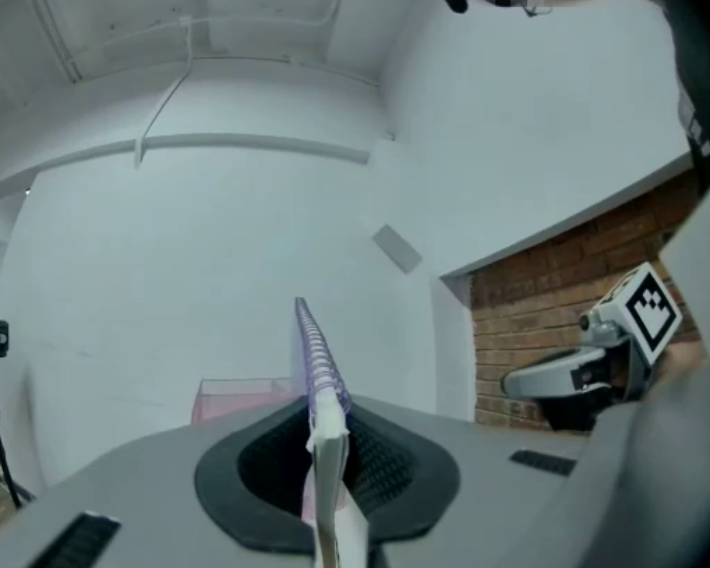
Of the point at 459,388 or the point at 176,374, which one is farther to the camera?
the point at 459,388

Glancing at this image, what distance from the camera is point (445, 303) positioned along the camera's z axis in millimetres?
839

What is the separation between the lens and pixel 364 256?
942 mm

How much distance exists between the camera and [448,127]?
785mm

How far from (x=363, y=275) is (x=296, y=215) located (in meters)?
0.391

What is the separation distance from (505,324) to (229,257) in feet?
3.509

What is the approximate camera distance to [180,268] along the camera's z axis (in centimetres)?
63.5

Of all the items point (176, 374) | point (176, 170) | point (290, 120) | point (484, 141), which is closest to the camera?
point (176, 374)

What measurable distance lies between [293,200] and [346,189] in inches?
11.00

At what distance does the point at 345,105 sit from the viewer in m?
1.136

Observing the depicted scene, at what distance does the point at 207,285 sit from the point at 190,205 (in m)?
0.378

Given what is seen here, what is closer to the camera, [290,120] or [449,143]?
[449,143]

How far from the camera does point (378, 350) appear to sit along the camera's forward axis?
33.38 inches

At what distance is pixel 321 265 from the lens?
0.853m

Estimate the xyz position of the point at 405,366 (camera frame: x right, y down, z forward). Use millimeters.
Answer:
(225, 354, 876)

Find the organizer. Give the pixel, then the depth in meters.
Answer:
(240, 399), 0.523 meters

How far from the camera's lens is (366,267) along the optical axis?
0.929 metres

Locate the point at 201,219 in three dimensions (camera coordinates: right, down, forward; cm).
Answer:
(-61.9, -27.8, 71.2)
